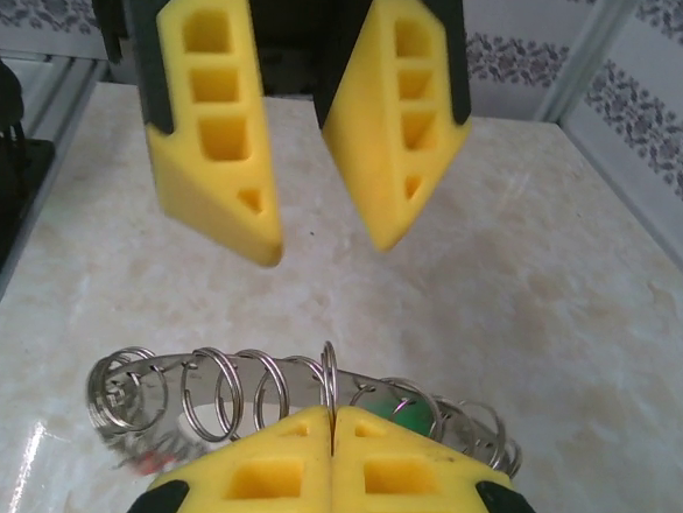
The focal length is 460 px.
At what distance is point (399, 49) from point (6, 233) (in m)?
0.413

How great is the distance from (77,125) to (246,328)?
349 mm

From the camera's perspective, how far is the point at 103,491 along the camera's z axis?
28.0cm

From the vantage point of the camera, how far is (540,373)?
16.03 inches

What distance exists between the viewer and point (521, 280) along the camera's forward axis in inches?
19.12

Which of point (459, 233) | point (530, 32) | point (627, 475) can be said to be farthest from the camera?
point (530, 32)

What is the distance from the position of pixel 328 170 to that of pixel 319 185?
0.033m

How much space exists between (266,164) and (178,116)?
2.1 cm

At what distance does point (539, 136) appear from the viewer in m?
0.725

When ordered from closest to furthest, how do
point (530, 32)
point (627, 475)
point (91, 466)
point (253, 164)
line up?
point (253, 164)
point (91, 466)
point (627, 475)
point (530, 32)

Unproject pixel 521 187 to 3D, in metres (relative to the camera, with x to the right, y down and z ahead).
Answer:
(0.239, -0.092, 0.613)

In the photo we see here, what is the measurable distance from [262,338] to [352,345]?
0.076 meters

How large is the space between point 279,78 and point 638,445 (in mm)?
404

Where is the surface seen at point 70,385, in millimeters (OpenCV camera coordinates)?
(-195, 92, 322)

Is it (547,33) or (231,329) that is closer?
(231,329)

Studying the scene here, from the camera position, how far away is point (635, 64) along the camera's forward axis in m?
0.672

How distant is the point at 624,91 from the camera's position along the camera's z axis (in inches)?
27.11

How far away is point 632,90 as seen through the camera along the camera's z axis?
2.215 ft

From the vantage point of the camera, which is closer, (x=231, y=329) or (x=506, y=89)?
(x=231, y=329)

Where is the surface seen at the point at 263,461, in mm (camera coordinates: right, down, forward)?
(-12, 32, 70)

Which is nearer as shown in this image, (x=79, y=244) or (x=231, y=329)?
(x=231, y=329)

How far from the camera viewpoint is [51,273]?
1.258 feet

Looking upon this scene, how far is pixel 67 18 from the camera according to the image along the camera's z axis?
596 mm
